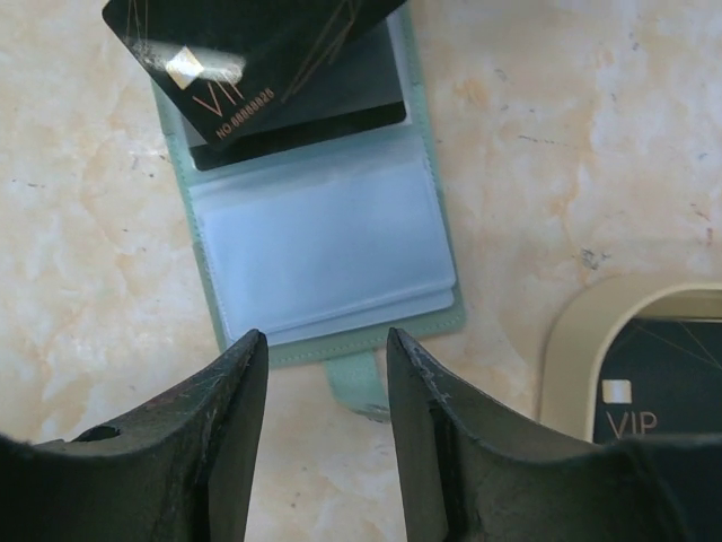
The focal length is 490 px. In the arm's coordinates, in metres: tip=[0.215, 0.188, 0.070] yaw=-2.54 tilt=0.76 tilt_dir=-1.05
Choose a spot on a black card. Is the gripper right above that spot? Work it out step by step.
Black card: at (700, 377)
Where the gripper would land: (318, 312)
Error right in the picture ≈ 0.147 m
Error up in the picture ≈ -0.022 m
Picture right, in the arm's axes = (cos(yaw), sin(yaw)) = (cos(-2.54), sin(-2.54)) = (-0.824, -0.566)
Picture up, in the arm's axes = (-sin(yaw), cos(yaw)) = (0.566, -0.824)
Move = error right × picture right + error up × picture up = 0.147 × (-0.824, -0.566) + (-0.022) × (0.566, -0.824) = (-0.134, -0.065) m
Target = tip + move = (0.215, 0.188) + (-0.134, -0.065) = (0.081, 0.123) m
Length of the move = √((-0.134)² + (-0.065)²) = 0.149 m
Lined up (within 0.02 m)? 0.149 ≥ 0.02, so no
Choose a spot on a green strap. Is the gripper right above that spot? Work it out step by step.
Green strap: at (358, 390)
Where the gripper would land: (318, 312)
Error right in the picture ≈ 0.018 m
Error up in the picture ≈ -0.036 m
Picture right, in the arm's axes = (cos(yaw), sin(yaw)) = (cos(-2.54), sin(-2.54)) = (-0.824, -0.566)
Picture up, in the arm's axes = (-sin(yaw), cos(yaw)) = (0.566, -0.824)
Move = error right × picture right + error up × picture up = 0.018 × (-0.824, -0.566) + (-0.036) × (0.566, -0.824) = (-0.035, 0.019) m
Target = tip + move = (0.215, 0.188) + (-0.035, 0.019) = (0.180, 0.207) m
Length of the move = √((-0.035)² + 0.019²) = 0.040 m
Lined up (within 0.02 m)? 0.040 ≥ 0.02, so no
